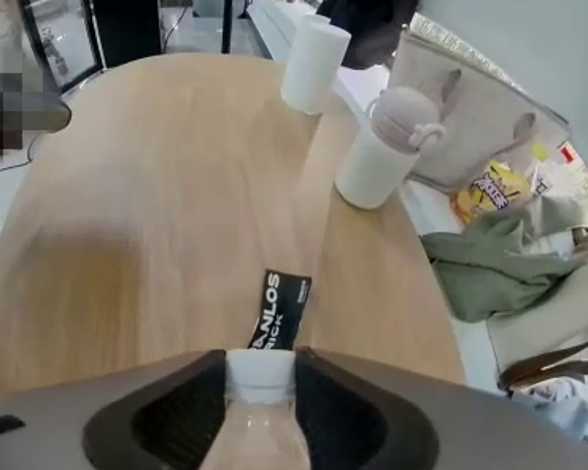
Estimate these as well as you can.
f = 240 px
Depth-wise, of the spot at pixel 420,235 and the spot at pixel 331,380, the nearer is the spot at pixel 331,380.
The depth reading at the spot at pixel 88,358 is 14 cm.
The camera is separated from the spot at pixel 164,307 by 18 cm.
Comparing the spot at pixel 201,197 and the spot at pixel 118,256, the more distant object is the spot at pixel 201,197.
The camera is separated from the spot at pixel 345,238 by 26 cm.
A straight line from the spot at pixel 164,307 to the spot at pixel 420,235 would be 40 cm long.
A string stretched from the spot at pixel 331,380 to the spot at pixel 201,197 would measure 22 cm.
